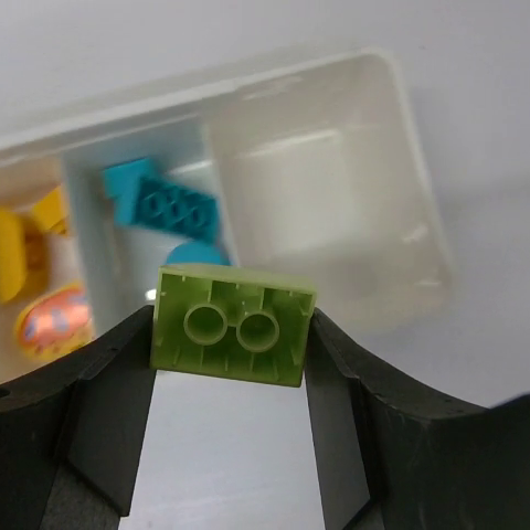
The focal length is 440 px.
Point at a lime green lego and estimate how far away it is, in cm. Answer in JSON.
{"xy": [231, 322], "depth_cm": 12.7}
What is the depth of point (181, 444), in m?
0.301
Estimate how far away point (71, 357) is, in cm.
9.7
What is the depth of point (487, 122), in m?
0.303
